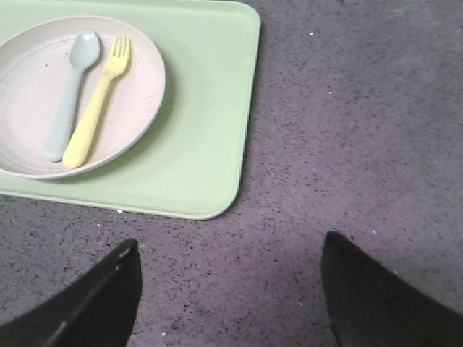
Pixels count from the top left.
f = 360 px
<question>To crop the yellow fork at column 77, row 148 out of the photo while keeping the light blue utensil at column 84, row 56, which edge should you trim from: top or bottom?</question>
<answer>bottom</answer>
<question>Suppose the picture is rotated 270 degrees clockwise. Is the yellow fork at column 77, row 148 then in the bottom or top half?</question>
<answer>bottom</answer>
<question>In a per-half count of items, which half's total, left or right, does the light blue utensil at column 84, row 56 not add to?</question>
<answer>right</answer>
